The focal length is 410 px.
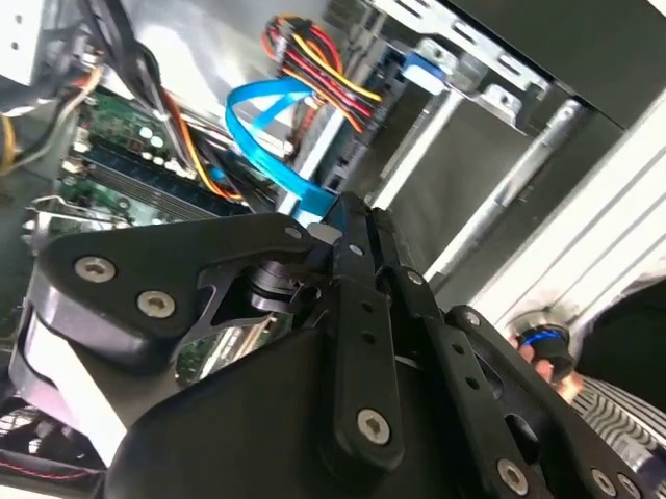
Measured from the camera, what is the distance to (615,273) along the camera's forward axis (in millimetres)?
432

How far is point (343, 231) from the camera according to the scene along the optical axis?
0.130 meters

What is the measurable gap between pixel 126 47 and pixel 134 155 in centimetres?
13.1

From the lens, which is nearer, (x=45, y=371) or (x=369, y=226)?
(x=45, y=371)

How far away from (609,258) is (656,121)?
14.0 centimetres

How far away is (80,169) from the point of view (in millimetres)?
312

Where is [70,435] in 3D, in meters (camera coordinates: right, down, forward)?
(-0.203, 0.146, 0.317)

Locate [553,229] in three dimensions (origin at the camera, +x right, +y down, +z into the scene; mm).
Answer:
(217, -18, 400)

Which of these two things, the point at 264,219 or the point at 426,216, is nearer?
the point at 264,219

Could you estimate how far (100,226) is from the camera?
34.5 centimetres

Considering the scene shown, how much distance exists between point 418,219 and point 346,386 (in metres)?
0.241

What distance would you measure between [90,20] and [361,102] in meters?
0.139

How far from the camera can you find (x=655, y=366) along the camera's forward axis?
25.99 inches

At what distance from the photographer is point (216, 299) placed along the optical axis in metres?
0.094

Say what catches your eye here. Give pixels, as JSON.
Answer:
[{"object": "blue flat cable", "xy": [242, 138]}]

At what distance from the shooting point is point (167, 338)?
0.067 metres

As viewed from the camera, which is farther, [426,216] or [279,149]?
[279,149]

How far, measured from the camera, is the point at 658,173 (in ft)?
1.222
